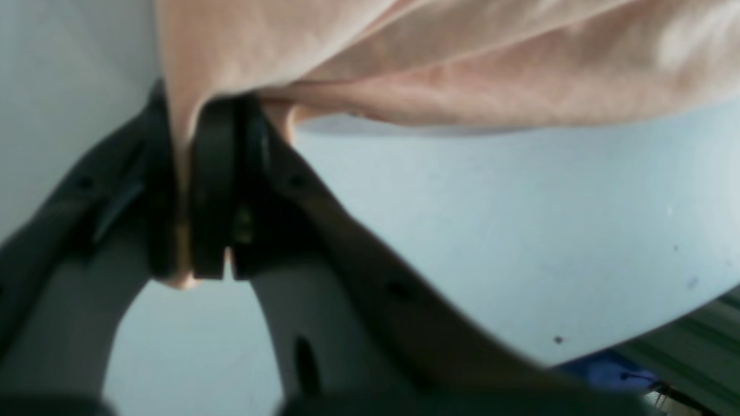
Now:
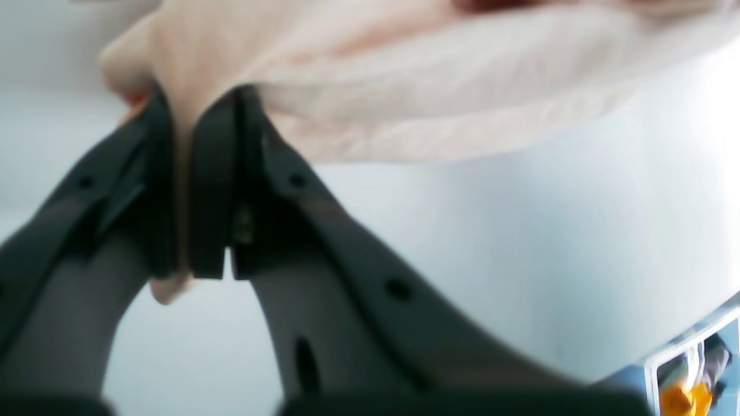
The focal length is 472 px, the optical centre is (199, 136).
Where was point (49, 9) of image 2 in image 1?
out of view
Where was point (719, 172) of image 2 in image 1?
out of view
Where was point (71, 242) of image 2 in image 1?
on the gripper
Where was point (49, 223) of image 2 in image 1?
on the gripper
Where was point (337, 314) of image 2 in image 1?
on the gripper
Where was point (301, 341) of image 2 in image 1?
on the gripper
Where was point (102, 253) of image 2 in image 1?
on the gripper
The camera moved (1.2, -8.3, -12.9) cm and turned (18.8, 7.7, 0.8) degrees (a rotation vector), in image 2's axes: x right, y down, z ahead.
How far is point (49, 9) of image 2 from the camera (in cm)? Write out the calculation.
Match in image 1: out of view, so can't triangulate
Estimated depth ~ 25.6 cm
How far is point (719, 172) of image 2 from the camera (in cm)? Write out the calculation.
Match in image 1: out of view, so can't triangulate
Estimated depth ~ 39.9 cm
